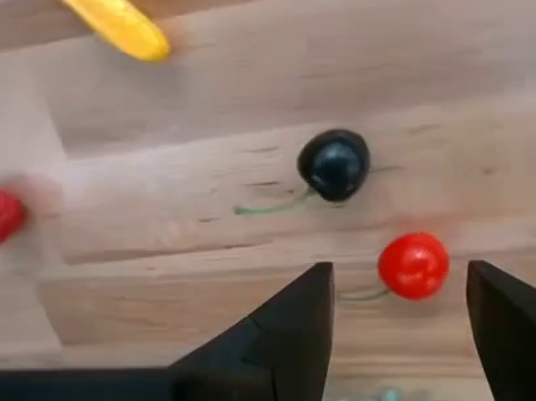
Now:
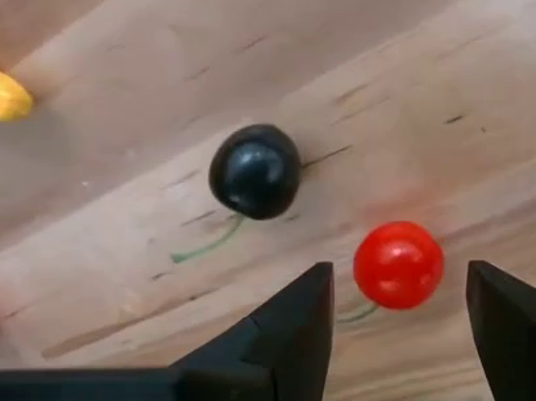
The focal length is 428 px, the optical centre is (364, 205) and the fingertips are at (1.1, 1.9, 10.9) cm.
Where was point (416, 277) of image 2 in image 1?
[426, 278]
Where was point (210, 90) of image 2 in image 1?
[314, 91]
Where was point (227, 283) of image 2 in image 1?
[264, 243]
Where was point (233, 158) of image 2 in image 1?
[325, 149]
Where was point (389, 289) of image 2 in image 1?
[403, 281]
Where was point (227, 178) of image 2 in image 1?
[315, 162]
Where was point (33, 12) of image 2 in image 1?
out of view
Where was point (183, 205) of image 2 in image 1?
[252, 170]
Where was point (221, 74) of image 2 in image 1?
[328, 83]
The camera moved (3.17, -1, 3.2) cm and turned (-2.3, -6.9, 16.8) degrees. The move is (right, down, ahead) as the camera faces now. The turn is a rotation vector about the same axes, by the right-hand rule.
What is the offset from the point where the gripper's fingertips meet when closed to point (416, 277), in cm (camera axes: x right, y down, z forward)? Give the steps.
Match in image 1: (426, 278)
Lens distortion: small
Without the rotation = (426, 278) rotated by (2.3, 6.9, -16.8) degrees = (495, 233)
Shift in x = 495 - 416 = 79 px
Pixels from centre = 495 - 364 = 131 px
Depth = (focal length * move right - pixels from centre * move ahead) / shift = (428 * 3.17 - 131 * 3.2) / 79 = (1356.76 - 419.2) / 79 = 937.56 / 79 = 11.9 cm
Right of the camera = (x - centre x) * depth / focal length = (416 - 364) * 11.9 / 428 = 1.4 cm
Down from the camera = (y - centre y) * depth / focal length = (277 - 205) * 11.9 / 428 = 2.0 cm
Offset = (right, down, depth) - fingertips = (1.4, 2.0, 11.9) - (1.1, 1.9, 10.9) = (0.3, 0.1, 1.0) cm
Between the fingers? maybe
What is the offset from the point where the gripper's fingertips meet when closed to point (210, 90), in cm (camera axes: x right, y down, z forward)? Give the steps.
Match in image 1: (314, 91)
Lens distortion: small
Without the rotation = (314, 91) rotated by (2.3, 6.9, -16.8) degrees = (332, 86)
Shift in x = 332 - 210 = 122 px
Pixels from centre = 332 - 364 = -32 px
Depth = (focal length * move right - pixels from centre * move ahead) / shift = (428 * 3.17 - (-32) * 3.2) / 122 = (1356.76 - (-102.4)) / 122 = 1459.16 / 122 = 12.0 cm
Right of the camera = (x - centre x) * depth / focal length = (210 - 364) * 12.0 / 428 = -4.3 cm
Down from the camera = (y - centre y) * depth / focal length = (90 - 205) * 12.0 / 428 = -3.2 cm
Offset = (right, down, depth) - fingertips = (-4.3, -3.2, 12.0) - (1.1, 1.9, 10.9) = (-5.4, -5.1, 1.1) cm
Between the fingers? no
